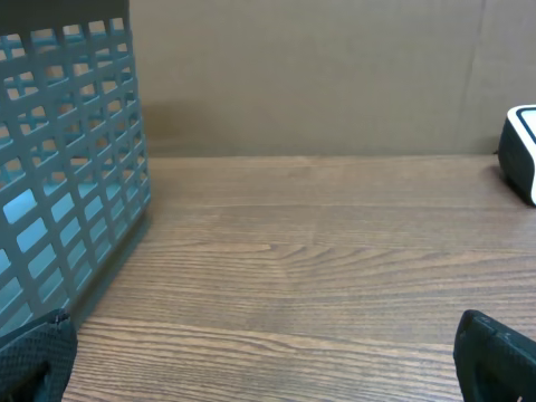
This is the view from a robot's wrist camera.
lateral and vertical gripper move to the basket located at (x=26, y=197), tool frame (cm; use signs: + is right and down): (-16.2, 3.5)
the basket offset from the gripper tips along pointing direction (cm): 15.5
